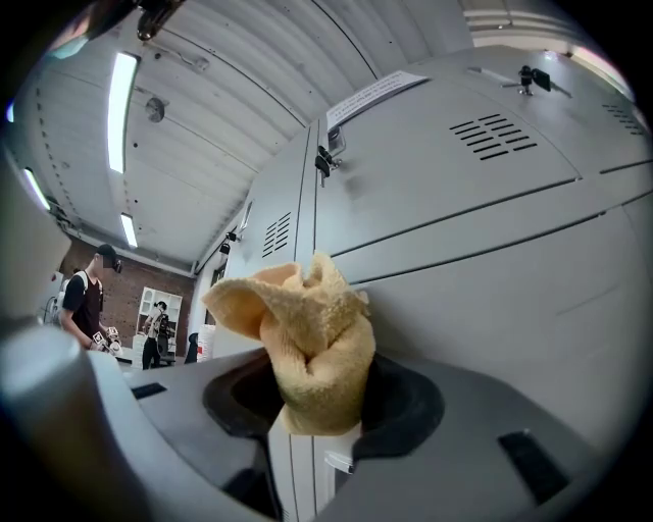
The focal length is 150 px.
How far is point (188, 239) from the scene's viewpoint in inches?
92.91

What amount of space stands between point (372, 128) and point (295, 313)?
0.247 meters

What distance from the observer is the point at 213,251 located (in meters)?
2.593

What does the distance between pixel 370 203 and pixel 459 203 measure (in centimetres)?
7.3

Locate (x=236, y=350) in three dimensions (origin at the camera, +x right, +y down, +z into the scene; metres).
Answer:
(-0.144, 0.137, 0.208)

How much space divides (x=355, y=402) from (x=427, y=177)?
0.162 meters

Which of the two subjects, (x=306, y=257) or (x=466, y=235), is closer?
(x=466, y=235)

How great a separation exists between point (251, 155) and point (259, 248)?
1.655 m

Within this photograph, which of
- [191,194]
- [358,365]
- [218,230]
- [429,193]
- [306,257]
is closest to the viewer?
[358,365]

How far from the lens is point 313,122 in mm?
333

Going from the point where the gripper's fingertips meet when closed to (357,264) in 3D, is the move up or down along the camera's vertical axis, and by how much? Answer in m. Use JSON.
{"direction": "up", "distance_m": 0.053}

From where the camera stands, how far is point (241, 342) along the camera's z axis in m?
0.203

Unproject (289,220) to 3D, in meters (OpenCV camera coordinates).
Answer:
(-0.054, -0.064, 0.216)

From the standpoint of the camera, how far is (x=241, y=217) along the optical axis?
1.357 ft

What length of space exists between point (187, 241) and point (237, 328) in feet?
11.743

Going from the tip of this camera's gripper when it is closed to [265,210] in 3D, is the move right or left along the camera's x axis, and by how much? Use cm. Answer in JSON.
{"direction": "left", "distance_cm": 11.6}

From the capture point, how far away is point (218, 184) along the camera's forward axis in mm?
1531

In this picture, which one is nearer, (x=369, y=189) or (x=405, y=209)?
(x=405, y=209)

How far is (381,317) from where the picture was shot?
0.099 meters

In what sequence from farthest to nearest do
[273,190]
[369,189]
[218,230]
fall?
1. [218,230]
2. [273,190]
3. [369,189]

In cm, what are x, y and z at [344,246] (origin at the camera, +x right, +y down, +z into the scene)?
(1.6, -1.7, 13.8)

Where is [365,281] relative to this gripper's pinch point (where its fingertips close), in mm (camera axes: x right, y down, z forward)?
(37, -40, 8)

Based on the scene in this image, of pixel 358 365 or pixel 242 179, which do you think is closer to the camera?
pixel 358 365

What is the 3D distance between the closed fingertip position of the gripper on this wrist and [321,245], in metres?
0.089

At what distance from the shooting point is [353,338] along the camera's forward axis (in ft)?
0.232

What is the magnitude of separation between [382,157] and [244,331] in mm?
202

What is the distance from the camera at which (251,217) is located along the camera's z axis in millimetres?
344
